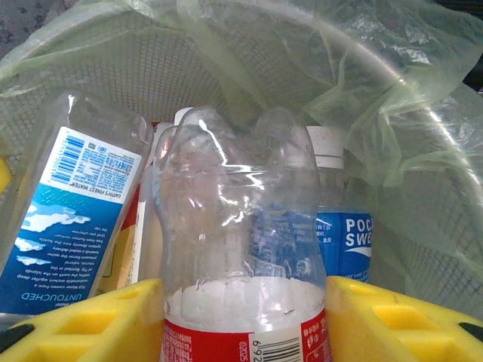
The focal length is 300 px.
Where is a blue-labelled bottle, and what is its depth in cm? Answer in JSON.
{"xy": [69, 204], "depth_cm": 14.2}
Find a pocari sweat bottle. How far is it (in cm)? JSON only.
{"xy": [344, 226], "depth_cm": 12.8}
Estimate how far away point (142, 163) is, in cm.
15.9
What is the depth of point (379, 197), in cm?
12.5
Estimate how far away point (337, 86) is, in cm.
11.0
